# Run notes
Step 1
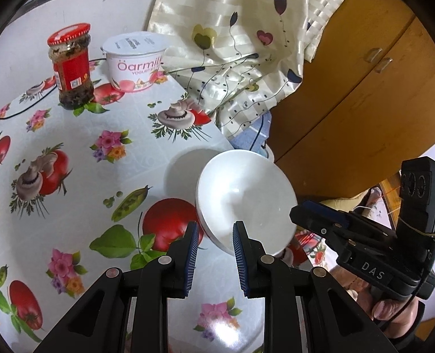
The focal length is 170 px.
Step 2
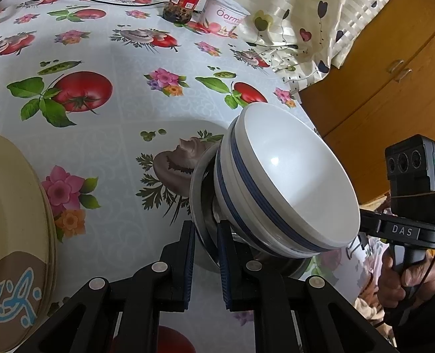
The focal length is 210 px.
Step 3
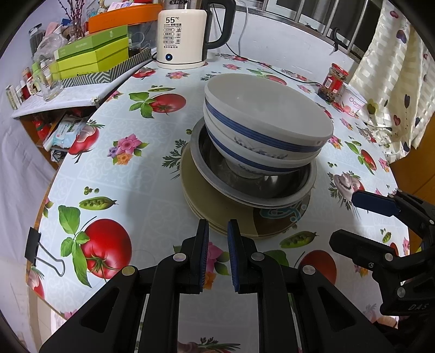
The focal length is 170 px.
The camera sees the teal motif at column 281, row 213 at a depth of 15.4cm.
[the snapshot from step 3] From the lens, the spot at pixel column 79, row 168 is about 18.0cm away.
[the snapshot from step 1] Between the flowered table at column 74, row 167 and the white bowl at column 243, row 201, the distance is 21.1cm.
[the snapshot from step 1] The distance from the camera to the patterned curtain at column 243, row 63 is 39.1cm.
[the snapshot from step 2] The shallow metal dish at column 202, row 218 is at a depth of 12.8cm.
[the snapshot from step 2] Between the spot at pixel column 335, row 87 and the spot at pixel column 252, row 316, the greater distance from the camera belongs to the spot at pixel column 335, row 87.
